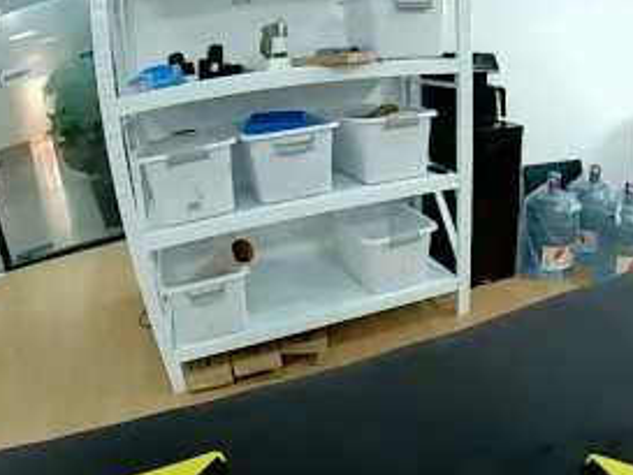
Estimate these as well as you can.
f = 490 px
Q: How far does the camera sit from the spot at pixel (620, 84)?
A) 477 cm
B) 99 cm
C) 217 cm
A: C
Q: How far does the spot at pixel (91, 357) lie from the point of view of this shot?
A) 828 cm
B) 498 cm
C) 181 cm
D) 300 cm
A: C
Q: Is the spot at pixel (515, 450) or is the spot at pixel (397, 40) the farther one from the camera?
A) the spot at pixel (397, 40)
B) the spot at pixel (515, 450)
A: A
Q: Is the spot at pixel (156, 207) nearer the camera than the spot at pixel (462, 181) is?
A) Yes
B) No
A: A
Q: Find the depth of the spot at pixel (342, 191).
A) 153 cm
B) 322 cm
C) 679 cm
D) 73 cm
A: A
